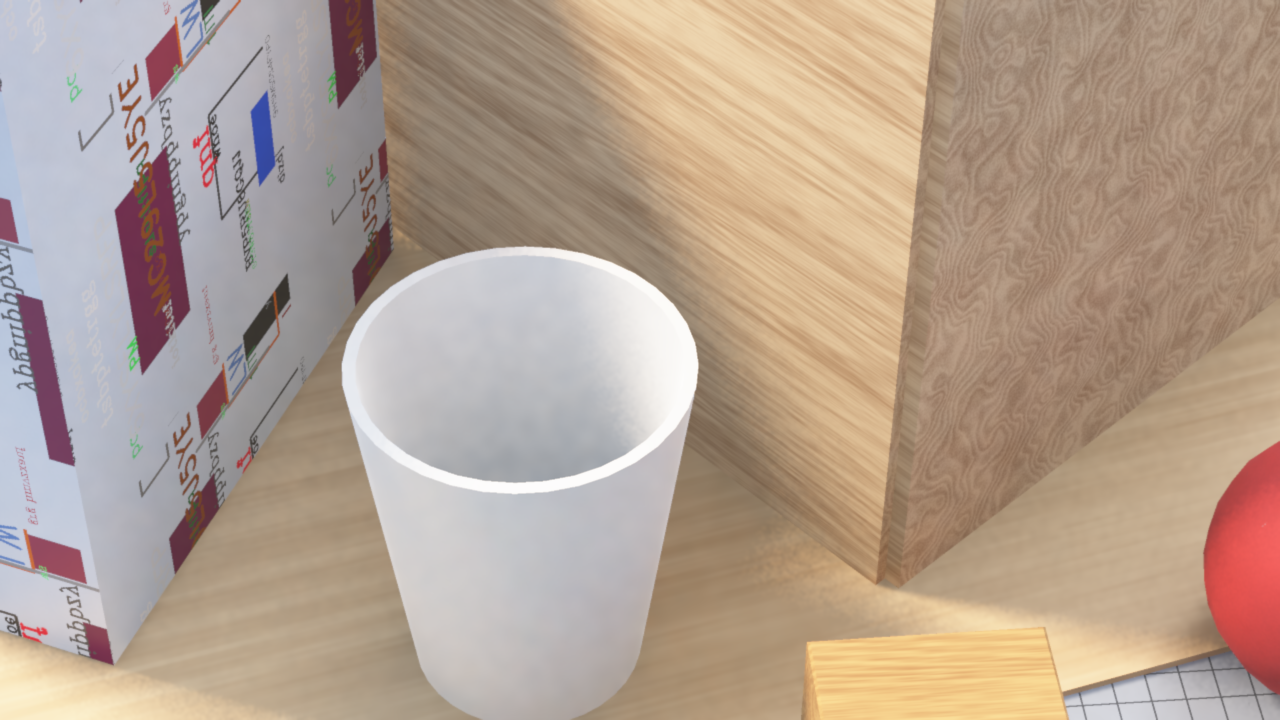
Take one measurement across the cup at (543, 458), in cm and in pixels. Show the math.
Physical size ≈ 11.4 cm
Edge pixels: (486, 250), (610, 696)
Size in the image = √((610 - 486)² + (696 - 250)²) = 463 px
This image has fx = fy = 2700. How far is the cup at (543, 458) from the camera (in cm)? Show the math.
Depth = focal length × physical size / size in the image = 2700 × 11.4 / 463 = 66.5 cm
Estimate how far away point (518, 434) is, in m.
0.672
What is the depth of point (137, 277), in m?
0.627
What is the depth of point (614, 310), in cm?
64.1
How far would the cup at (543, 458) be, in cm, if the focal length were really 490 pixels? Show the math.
Depth = focal length × physical size / size in the image = 490 × 11.4 / 463 = 12.1 cm
